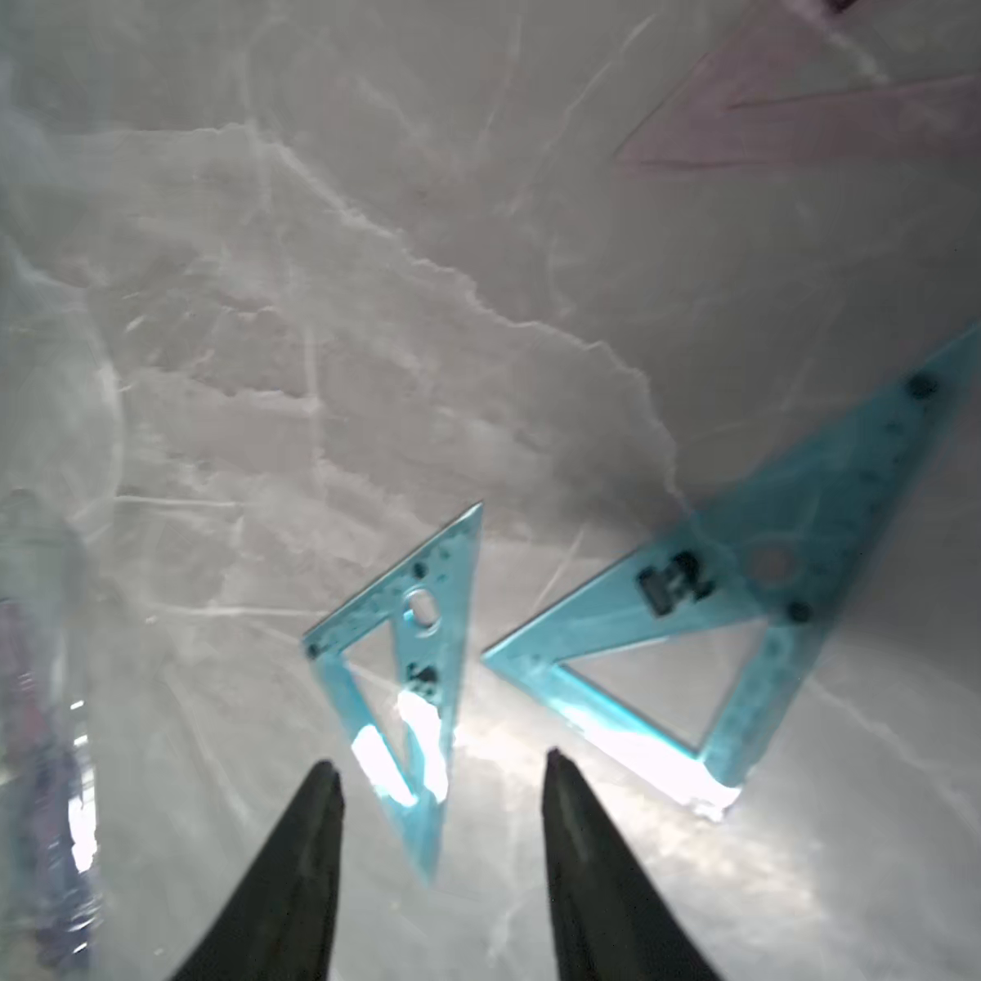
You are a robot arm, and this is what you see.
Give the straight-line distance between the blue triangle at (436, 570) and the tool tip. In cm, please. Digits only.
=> 6.8
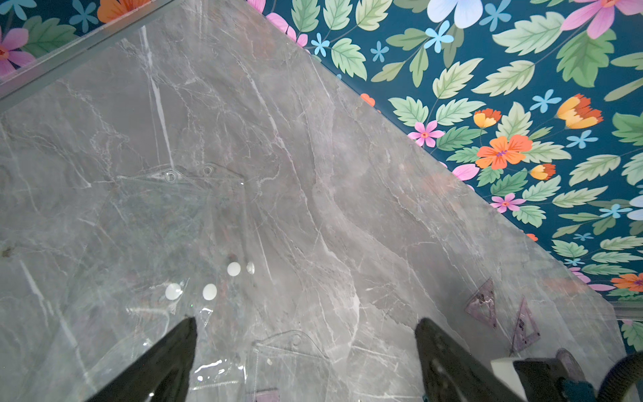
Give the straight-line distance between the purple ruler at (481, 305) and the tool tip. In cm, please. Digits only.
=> 40.0
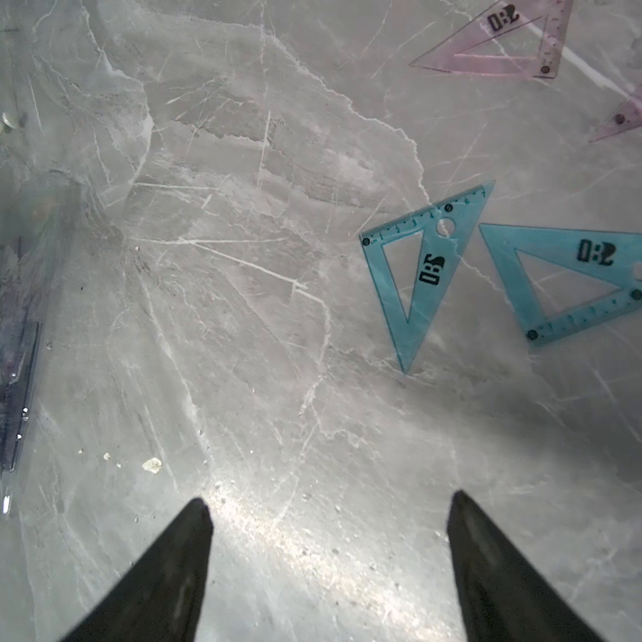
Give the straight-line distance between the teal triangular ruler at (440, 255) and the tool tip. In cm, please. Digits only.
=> 14.7
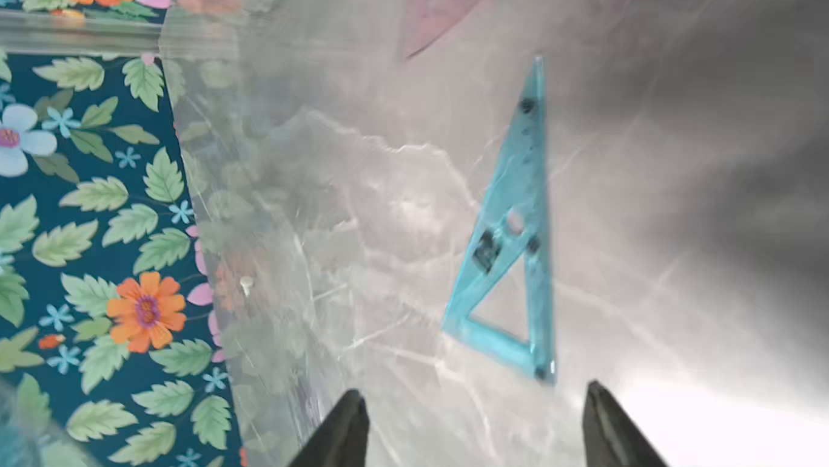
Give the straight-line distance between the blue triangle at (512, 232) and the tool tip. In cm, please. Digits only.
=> 7.9
